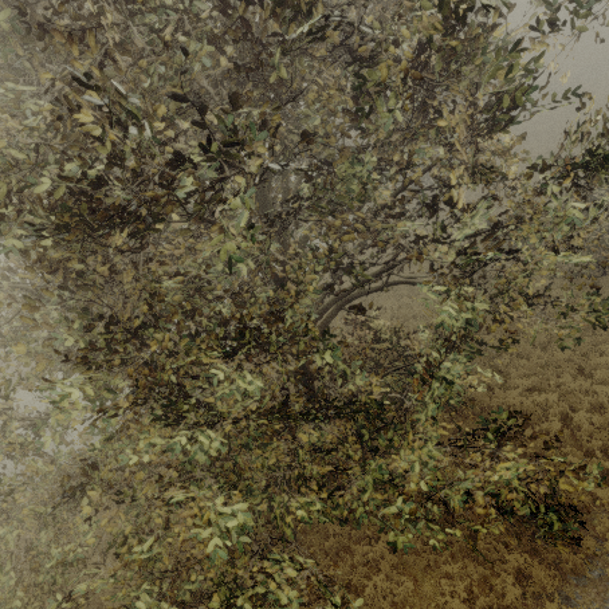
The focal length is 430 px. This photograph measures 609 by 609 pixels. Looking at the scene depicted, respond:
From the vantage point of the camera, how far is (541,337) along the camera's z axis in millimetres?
15803

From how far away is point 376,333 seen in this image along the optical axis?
13669 millimetres

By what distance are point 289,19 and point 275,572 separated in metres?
7.23

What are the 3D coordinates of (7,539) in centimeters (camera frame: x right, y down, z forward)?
(-661, 522, 885)

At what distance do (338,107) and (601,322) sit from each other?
20.8ft

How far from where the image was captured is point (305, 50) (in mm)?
5402

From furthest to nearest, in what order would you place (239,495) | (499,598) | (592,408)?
(592,408) > (499,598) > (239,495)

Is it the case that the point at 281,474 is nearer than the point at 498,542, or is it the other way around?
the point at 281,474

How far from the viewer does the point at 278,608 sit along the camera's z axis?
653 centimetres

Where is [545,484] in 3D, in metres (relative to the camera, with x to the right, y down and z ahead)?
(4.30, 3.28, 8.16)

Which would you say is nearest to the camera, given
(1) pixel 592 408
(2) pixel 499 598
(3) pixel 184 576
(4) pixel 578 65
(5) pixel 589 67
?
(3) pixel 184 576

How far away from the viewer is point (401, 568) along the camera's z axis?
34.2 ft

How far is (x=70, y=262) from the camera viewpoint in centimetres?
488

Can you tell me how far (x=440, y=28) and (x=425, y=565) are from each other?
1102cm

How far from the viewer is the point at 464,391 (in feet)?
38.6

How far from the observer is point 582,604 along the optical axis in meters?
9.11

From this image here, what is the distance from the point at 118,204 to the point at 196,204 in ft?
2.86

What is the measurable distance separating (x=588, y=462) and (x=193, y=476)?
408 inches

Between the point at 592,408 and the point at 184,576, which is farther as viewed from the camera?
the point at 592,408

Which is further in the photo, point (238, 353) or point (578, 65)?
point (578, 65)
